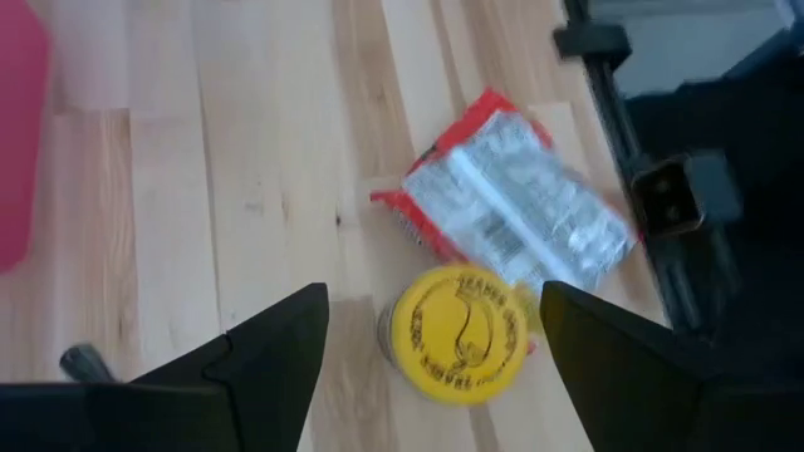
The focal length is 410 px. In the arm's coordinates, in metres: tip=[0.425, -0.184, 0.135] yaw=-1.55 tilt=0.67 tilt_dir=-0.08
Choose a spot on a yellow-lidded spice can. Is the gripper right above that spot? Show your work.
Yellow-lidded spice can: pixel (461, 333)
Where the gripper would land: (427, 314)
Offset right in the picture: about 0.012 m
Offset up in the picture: about -0.006 m
Picture right, in the arm's axes = (cos(yaw), sin(yaw)) = (cos(-1.55), sin(-1.55)) = (0.021, -1.000)
Picture up, in the arm's axes = (-sin(yaw), cos(yaw)) = (1.000, 0.021)
Move = offset right * picture right + offset up * picture up = 0.012 * (0.021, -1.000) + (-0.006) * (1.000, 0.021) = (-0.006, -0.012) m
Goal = tip + move = (0.425, -0.184) + (-0.006, -0.012) = (0.419, -0.196) m
Length of the move = sqrt((-0.006)^2 + (-0.012)^2) = 0.013 m
Lined up (within 0.02 m)? 0.013 < 0.02, so yes
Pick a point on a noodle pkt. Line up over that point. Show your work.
Noodle pkt: pixel (518, 215)
Where the gripper would land: (427, 314)
Offset right in the picture: about 0.062 m
Offset up in the picture: about 0.064 m
Picture right, in the arm's axes = (cos(yaw), sin(yaw)) = (cos(-1.55), sin(-1.55)) = (0.021, -1.000)
Picture up, in the arm's axes = (-sin(yaw), cos(yaw)) = (1.000, 0.021)
Move = offset right * picture right + offset up * picture up = 0.062 * (0.021, -1.000) + 0.064 * (1.000, 0.021) = (0.065, -0.061) m
Goal = tip + move = (0.425, -0.184) + (0.065, -0.061) = (0.490, -0.245) m
Length of the move = sqrt(0.065^2 + (-0.061)^2) = 0.089 m
Already lined up (within 0.02 m)? 0.089 >= 0.02, so no
